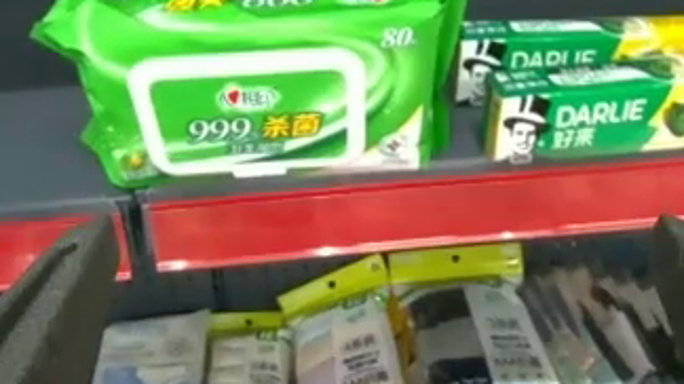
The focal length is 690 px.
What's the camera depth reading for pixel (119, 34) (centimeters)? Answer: 35.1
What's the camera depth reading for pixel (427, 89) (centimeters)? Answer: 38.6
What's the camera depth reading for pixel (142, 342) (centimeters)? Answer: 80.6
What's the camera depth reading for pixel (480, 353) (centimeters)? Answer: 85.1
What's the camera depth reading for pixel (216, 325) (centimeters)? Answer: 84.0
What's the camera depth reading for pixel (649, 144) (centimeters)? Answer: 44.7
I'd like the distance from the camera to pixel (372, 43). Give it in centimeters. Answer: 36.1
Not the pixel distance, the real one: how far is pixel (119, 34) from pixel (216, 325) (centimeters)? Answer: 54.8
